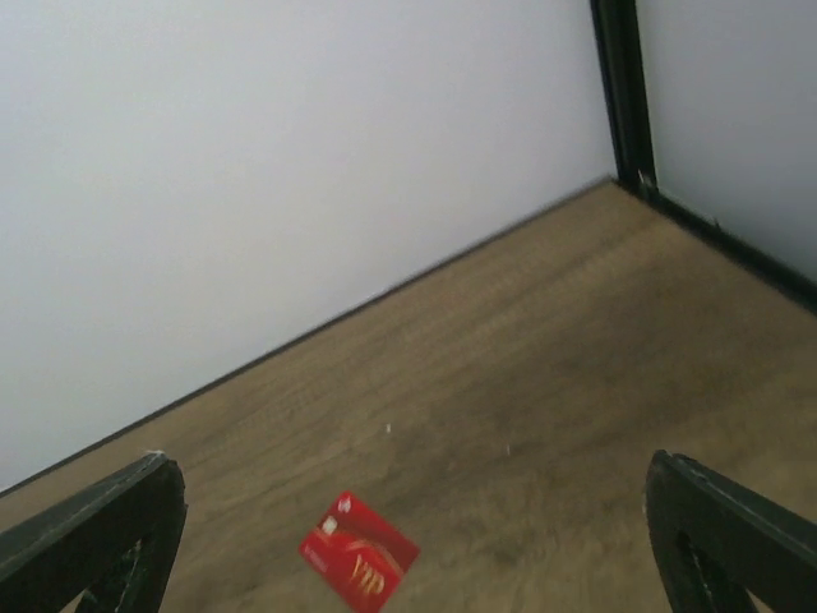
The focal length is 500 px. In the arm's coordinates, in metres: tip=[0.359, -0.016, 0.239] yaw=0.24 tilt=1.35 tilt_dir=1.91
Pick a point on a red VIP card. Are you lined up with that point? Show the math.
Red VIP card: pixel (361, 556)
Spot straight below the gripper: below the image
Gap right in the image: about -0.136 m
Gap up in the image: about 0.101 m
Image right, in the arm's axes = (cos(yaw), sin(yaw)) = (cos(0.24), sin(0.24)) = (0.971, 0.238)
Image up, in the arm's axes = (-sin(yaw), cos(yaw)) = (-0.238, 0.971)
Move = gap right * image right + gap up * image up = -0.136 * (0.971, 0.238) + 0.101 * (-0.238, 0.971) = (-0.156, 0.066) m
New position = tip + move = (0.359, -0.016) + (-0.156, 0.066) = (0.203, 0.050) m
Length of the move = sqrt((-0.156)^2 + 0.066^2) = 0.169 m
Lined up (within 0.02 m)? 0.169 >= 0.02, so no
